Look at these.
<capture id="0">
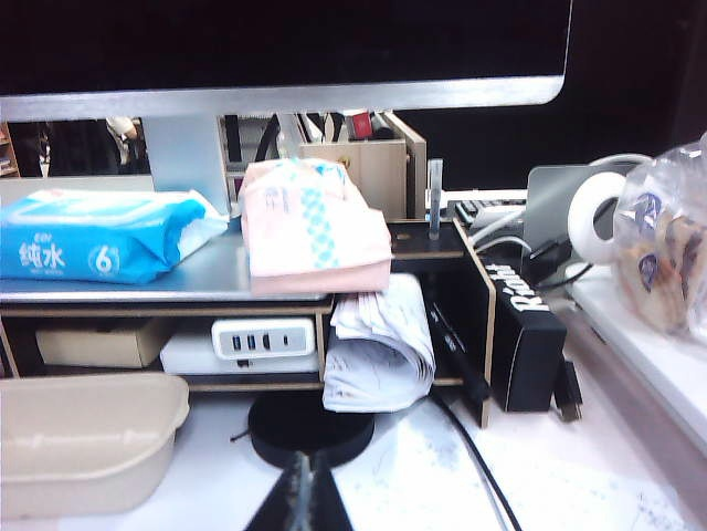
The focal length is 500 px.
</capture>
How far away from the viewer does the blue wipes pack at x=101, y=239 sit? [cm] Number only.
37.9
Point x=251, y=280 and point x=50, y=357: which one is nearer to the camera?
point x=251, y=280
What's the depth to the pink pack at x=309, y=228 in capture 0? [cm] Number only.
36.8
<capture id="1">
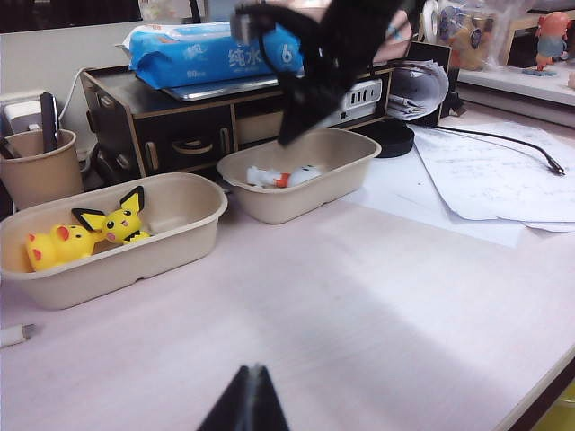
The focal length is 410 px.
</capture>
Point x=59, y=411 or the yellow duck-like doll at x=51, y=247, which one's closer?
point x=59, y=411
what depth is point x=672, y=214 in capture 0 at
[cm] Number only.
41.1
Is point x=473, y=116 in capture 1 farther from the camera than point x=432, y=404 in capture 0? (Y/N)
Y
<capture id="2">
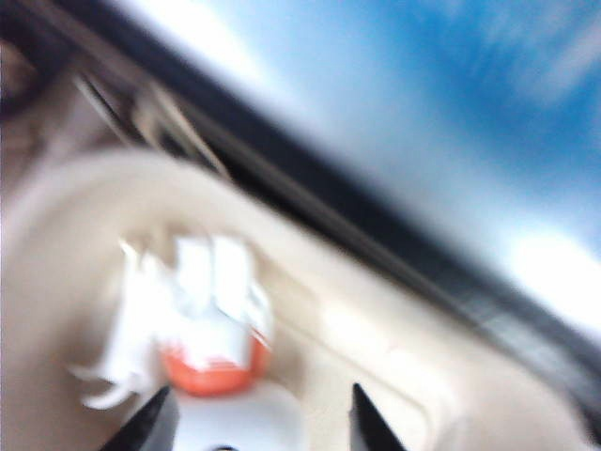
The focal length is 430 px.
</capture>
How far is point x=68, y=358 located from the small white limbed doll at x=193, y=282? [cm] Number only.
5.4
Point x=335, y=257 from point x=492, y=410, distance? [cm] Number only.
7.9
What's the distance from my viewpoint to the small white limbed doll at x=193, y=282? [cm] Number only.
15.0
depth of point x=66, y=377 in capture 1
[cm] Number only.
26.5
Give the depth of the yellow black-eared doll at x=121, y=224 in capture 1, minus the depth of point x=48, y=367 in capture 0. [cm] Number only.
-6.5
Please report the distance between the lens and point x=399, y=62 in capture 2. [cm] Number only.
14.9
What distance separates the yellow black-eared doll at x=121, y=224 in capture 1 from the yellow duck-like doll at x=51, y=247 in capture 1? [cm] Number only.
5.6
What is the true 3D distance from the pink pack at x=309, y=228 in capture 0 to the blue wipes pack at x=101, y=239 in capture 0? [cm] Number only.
15.8
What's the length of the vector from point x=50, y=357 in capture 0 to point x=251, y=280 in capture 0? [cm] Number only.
20.6
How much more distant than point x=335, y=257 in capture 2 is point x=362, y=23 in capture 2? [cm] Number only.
2.4
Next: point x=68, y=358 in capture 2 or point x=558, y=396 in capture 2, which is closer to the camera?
point x=558, y=396 in capture 2
